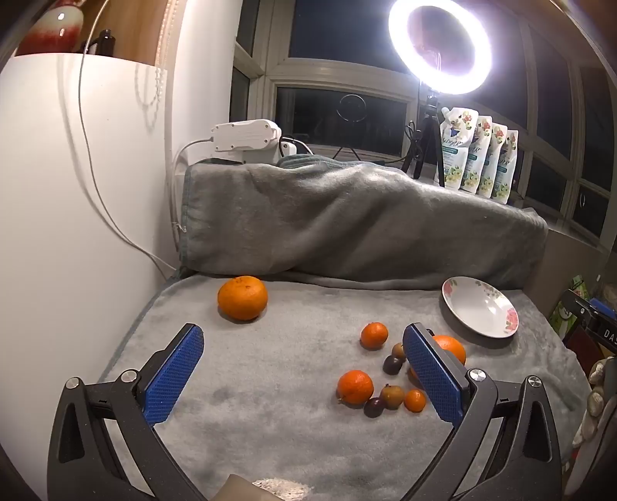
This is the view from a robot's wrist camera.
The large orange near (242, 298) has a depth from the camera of 31 cm.
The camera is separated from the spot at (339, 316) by 35 cm.
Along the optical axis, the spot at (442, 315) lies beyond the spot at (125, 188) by 10 cm.
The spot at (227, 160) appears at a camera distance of 40 cm.
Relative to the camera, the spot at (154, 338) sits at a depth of 27 cm.
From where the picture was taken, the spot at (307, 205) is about 36 cm away.
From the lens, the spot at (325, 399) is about 23 cm away.
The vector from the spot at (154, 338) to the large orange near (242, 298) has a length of 15 cm.
